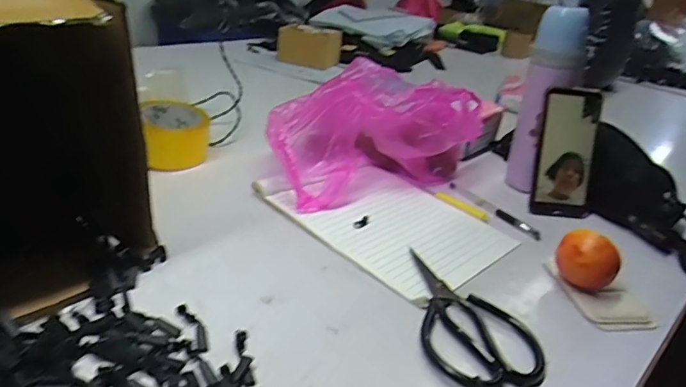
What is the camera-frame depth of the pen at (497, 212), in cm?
64.2
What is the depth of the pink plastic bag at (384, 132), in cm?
68.7
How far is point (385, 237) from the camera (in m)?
0.59
